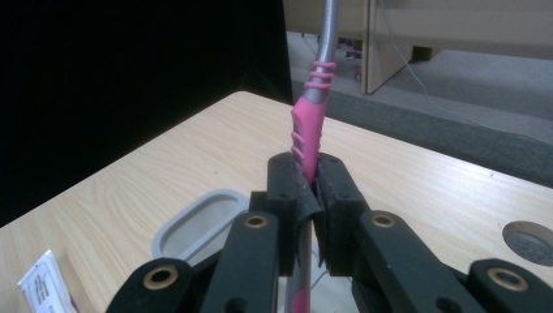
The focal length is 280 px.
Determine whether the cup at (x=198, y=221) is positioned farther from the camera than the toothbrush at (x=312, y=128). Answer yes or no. Yes.
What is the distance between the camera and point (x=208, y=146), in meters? 0.480m.
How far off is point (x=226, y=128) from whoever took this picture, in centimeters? 51.2cm.
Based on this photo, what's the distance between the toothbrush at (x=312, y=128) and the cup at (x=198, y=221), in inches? 11.7in.
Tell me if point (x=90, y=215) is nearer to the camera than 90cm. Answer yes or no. Yes.
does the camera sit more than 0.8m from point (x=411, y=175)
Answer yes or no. No.
